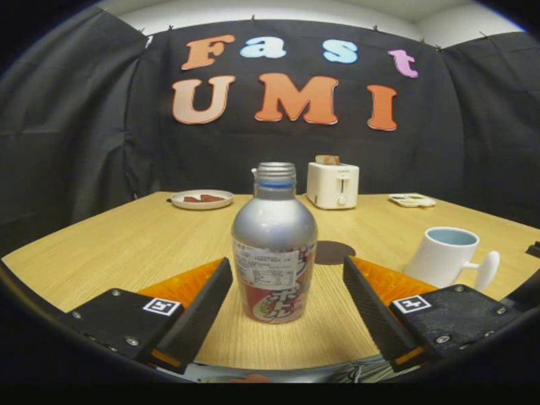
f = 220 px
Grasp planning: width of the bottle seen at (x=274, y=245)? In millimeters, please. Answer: around 64 mm
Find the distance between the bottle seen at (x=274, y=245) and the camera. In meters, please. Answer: around 0.148 m
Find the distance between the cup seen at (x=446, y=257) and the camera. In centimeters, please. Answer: around 15.9 cm
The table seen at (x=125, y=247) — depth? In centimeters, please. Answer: around 30.2 cm
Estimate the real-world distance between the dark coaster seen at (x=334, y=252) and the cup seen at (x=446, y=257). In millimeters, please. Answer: around 202 mm
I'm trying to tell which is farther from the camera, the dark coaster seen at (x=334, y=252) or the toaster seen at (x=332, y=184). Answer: the toaster
